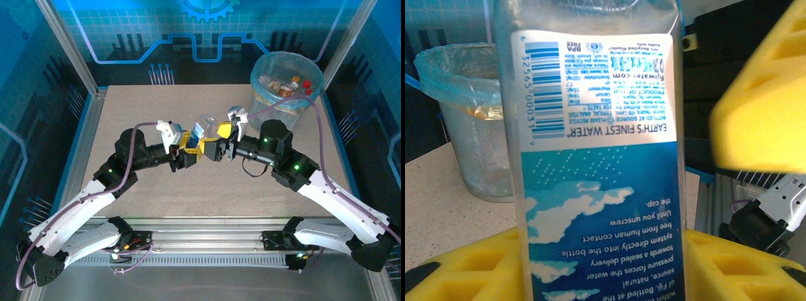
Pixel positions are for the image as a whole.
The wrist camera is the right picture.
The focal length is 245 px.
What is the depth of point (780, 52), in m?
0.060
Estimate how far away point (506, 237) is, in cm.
7.8
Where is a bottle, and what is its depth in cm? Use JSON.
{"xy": [600, 157], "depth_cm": 5.7}
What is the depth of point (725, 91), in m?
0.130
